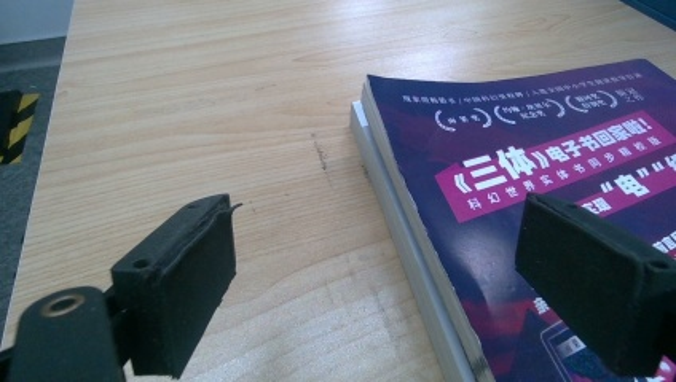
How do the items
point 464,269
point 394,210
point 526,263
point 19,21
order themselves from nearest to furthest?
point 526,263, point 464,269, point 394,210, point 19,21

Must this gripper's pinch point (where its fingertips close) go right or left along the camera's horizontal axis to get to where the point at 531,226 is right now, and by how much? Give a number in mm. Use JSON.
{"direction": "right", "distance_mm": 40}

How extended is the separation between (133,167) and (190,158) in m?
0.031

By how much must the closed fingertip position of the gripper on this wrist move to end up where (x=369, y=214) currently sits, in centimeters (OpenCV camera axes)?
(0.6, 0.4, 5.9)

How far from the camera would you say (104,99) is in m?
0.225

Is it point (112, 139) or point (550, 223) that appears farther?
point (112, 139)

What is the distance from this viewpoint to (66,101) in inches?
8.86

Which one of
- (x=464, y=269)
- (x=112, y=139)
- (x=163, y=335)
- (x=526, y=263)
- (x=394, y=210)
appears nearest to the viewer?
(x=163, y=335)

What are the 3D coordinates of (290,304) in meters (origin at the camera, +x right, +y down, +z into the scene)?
(-0.020, 0.047, 0.143)

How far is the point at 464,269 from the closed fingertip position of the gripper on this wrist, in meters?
0.045

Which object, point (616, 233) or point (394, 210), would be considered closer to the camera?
point (616, 233)

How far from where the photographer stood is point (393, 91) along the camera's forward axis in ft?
0.581

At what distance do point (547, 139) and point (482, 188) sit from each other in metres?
0.054

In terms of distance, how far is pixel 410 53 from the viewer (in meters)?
0.262

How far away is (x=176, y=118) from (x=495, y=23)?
272mm

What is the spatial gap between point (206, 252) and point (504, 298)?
0.333 ft

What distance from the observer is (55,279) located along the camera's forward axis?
0.488ft

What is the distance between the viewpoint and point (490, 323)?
4.49 inches

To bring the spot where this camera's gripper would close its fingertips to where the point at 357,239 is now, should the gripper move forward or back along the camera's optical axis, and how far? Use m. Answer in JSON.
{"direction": "forward", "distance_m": 0.050}

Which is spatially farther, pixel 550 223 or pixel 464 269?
pixel 464 269

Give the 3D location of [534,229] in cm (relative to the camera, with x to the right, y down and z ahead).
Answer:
(5.0, 1.0, 8.7)

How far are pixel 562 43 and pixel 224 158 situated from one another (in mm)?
281

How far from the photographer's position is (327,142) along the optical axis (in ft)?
0.664

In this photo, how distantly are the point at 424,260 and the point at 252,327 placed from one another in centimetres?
7.4

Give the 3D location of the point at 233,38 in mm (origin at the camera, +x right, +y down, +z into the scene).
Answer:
(-82, -120, 271)

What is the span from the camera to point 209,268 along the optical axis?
8.0 centimetres

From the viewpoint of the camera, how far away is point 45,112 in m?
1.187
